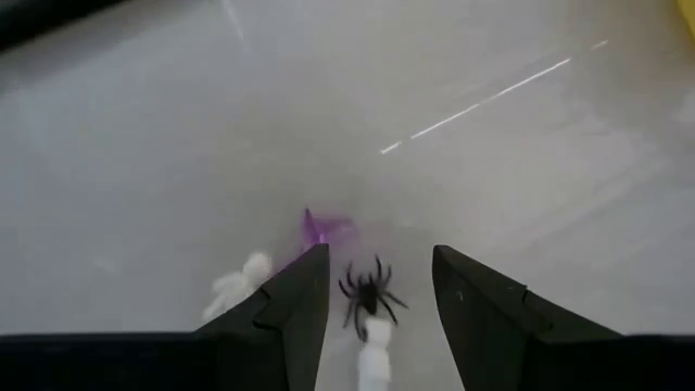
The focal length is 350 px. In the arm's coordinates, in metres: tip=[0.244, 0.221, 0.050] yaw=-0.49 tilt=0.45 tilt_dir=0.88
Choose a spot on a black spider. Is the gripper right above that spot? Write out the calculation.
Black spider: at (369, 293)
Going straight down, the gripper lands at: (361, 250)
Error right in the image ≈ 0.004 m
Error up in the image ≈ -0.020 m
Image right, in the arm's axes = (cos(yaw), sin(yaw)) = (cos(-0.49), sin(-0.49)) = (0.882, -0.471)
Image up, in the arm's axes = (-sin(yaw), cos(yaw)) = (0.471, 0.882)
Move = error right · image right + error up · image up = 0.004 · (0.882, -0.471) + (-0.020) · (0.471, 0.882) = (-0.006, -0.020) m
New position = tip + move = (0.244, 0.221) + (-0.006, -0.020) = (0.238, 0.201) m
Distance to move = √((-0.006)² + (-0.020)²) = 0.021 m
Lined up (within 0.02 m)? 0.021 ≥ 0.02, so no
